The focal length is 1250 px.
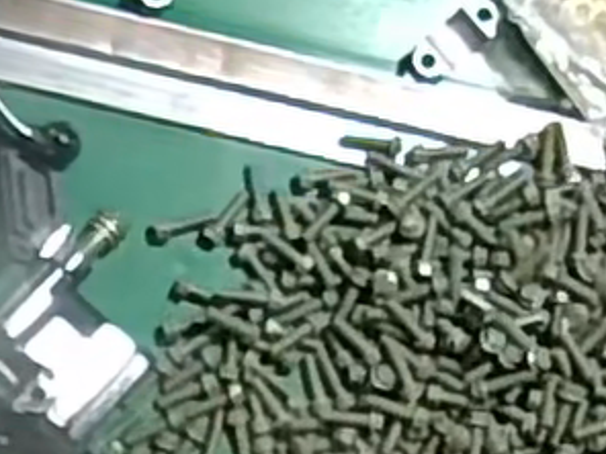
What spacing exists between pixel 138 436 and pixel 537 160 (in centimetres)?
19.9

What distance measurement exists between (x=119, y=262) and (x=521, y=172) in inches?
6.68

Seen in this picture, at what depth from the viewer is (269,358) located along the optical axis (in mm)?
508

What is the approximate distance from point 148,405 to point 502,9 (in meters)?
0.219

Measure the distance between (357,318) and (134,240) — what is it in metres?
0.097

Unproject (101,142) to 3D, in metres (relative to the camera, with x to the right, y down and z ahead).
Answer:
(-0.082, -0.035, 0.513)

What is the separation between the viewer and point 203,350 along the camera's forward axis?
508 mm

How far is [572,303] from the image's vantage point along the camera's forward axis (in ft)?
1.623

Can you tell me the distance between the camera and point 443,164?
1.705 ft

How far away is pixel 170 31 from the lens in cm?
51.3

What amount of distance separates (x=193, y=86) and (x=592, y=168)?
16.9 centimetres

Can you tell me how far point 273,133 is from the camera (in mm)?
521

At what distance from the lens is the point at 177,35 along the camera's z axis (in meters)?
0.513

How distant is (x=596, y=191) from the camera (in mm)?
517

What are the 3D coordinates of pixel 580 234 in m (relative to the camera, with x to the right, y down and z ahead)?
(0.113, 0.003, 0.509)

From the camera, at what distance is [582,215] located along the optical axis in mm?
512

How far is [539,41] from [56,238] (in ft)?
0.695

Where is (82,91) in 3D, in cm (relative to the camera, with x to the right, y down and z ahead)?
(-8.9, -5.5, 51.1)
